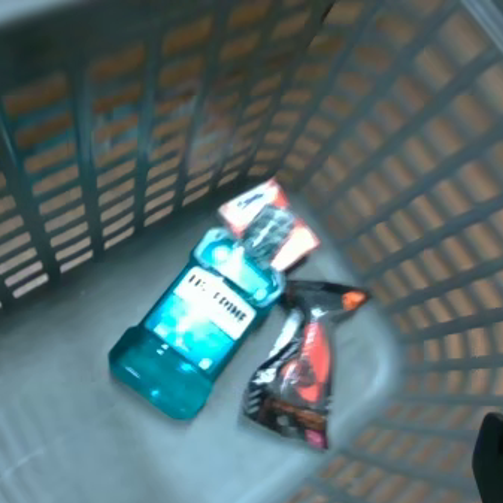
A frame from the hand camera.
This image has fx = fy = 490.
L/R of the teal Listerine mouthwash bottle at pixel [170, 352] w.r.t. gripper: left
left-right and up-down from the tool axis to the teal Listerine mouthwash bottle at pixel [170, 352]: 44 mm left; 130 mm down
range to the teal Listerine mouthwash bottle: 340 mm
